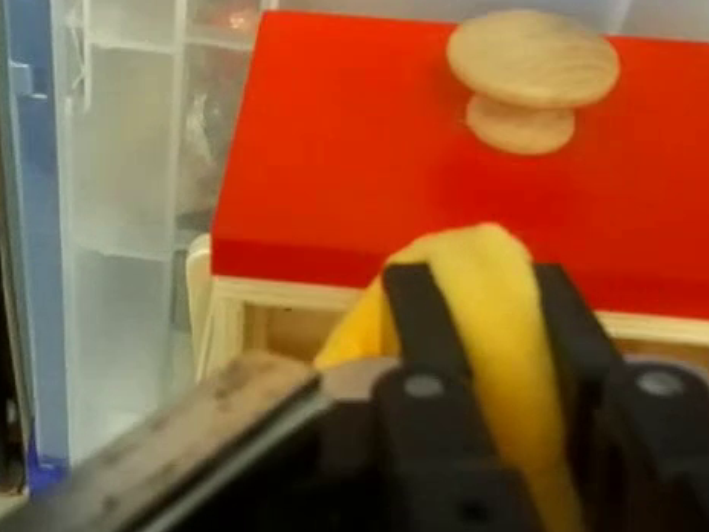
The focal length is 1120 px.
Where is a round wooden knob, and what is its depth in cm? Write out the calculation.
Pixel: (532, 60)
Endpoints: (474, 96), (616, 53)
Span in the image = sqrt((616 - 474)^2 + (96 - 53)^2) = 148 px
Physical span: about 2.9 cm
Distance = focal length * physical span / span in the image = 1120 * 2.9 / 148 = 21.9 cm
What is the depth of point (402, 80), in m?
0.244
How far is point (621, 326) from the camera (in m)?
0.198
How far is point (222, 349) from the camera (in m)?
0.213
